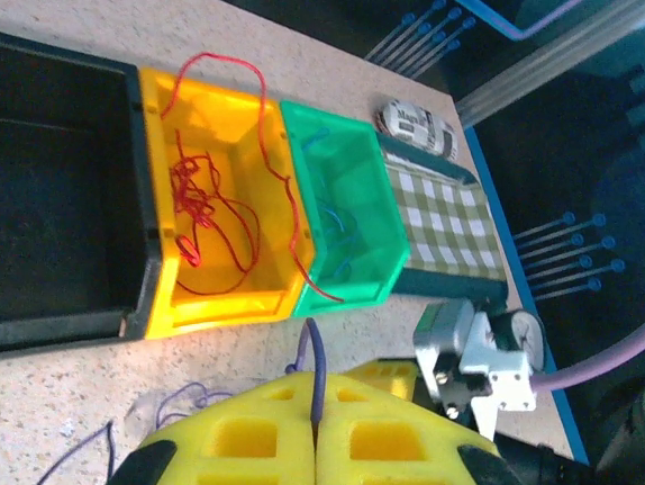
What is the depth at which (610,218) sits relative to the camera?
66.8cm

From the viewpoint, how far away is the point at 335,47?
0.607 metres

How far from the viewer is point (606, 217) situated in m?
0.673

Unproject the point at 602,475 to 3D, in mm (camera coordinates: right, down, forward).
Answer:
(124, 103, 198)

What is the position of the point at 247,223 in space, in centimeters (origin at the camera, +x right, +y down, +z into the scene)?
(-6.8, -1.7, 39.3)

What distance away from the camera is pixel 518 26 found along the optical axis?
653 millimetres

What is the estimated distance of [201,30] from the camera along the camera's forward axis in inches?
17.81

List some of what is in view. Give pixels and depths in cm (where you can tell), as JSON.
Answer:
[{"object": "yellow bin", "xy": [220, 304], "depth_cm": 31.4}, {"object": "green bin", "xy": [344, 281]}]

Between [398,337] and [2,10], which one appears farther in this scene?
[398,337]

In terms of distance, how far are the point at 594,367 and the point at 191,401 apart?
0.259m

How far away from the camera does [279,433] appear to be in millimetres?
68

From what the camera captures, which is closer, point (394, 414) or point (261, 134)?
point (394, 414)

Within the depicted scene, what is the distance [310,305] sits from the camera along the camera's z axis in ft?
1.216

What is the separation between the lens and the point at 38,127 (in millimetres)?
309

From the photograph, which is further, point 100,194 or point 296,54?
point 296,54

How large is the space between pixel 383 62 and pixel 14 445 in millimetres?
634

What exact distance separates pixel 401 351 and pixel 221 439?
0.435 meters

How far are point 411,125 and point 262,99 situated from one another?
11.71 inches
